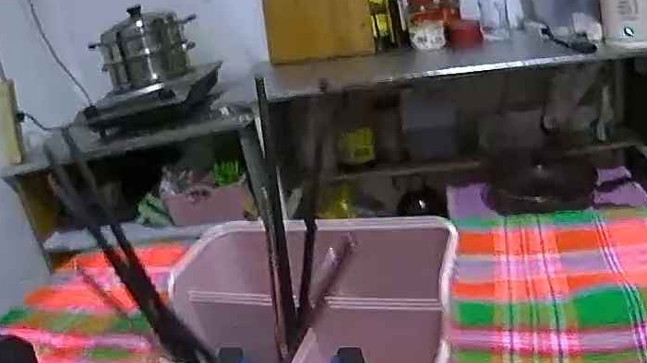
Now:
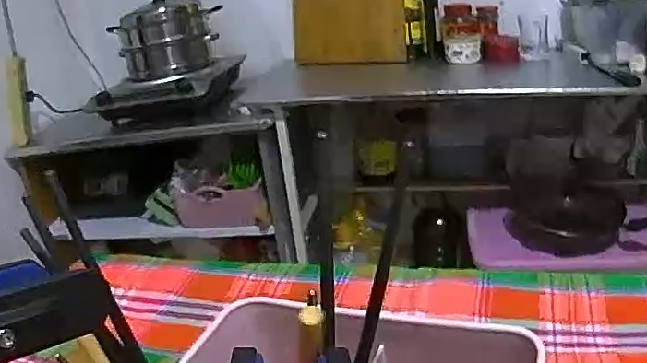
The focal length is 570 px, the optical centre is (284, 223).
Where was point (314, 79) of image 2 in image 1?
[288, 77]
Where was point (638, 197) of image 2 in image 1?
[610, 162]
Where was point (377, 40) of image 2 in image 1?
[346, 35]
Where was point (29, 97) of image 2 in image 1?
[19, 117]
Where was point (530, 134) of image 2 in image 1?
[501, 111]
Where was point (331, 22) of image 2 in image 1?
[301, 22]
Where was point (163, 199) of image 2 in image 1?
[155, 202]
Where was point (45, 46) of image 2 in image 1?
[31, 67]
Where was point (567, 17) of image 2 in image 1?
out of view
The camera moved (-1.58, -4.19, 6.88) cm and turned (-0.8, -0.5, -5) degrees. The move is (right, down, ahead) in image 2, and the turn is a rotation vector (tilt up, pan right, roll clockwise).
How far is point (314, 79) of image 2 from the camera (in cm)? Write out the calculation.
Same point in image 1: (288, 77)
Lens distortion: small
Corrected for the turn = (288, 77) rotated by (0.8, 0.5, 5) degrees = (306, 70)
Shift in y = 70 - 79 = -9 px, too small to triangulate
Depth ≈ 134.7 cm
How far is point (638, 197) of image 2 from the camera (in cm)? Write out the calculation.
Same point in image 1: (610, 162)
Lens distortion: too large to triangulate
Depth ≈ 134.3 cm
